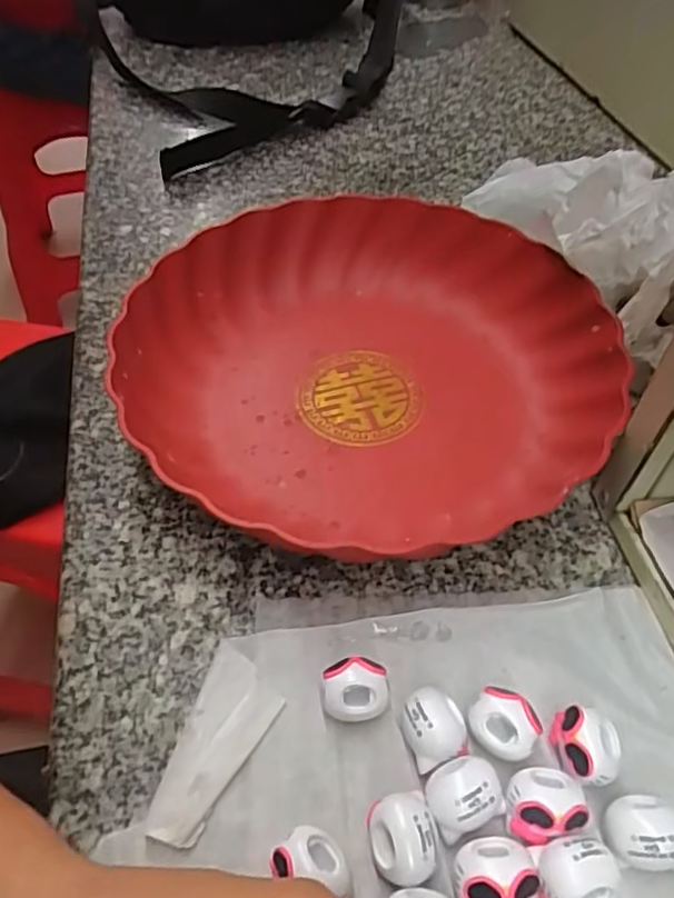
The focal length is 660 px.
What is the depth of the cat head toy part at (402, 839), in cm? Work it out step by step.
Edges: (402, 792), (402, 887)
Physical size: about 3.1 cm
Apparent size = 887 - 792 = 95 px
Distance from the camera = focal length * physical size / apparent size = 660 * 3.1 / 95 = 21.5 cm
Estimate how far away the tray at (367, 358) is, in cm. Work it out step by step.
Edges: (105, 370), (632, 370)
Physical size: about 27.8 cm
Apparent size = 632 - 105 = 527 px
Distance from the camera = focal length * physical size / apparent size = 660 * 27.8 / 527 = 34.8 cm
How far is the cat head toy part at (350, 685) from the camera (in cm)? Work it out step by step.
Edges: (320, 689), (389, 689)
Physical size: about 2.5 cm
Apparent size = 389 - 320 = 69 px
Distance from the camera = focal length * physical size / apparent size = 660 * 2.5 / 69 = 23.9 cm
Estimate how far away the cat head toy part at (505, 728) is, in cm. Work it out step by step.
Edges: (470, 706), (533, 751)
Physical size: about 2.8 cm
Apparent size = sqrt((533 - 470)^2 + (751 - 706)^2) = 77 px
Distance from the camera = focal length * physical size / apparent size = 660 * 2.8 / 77 = 24.0 cm
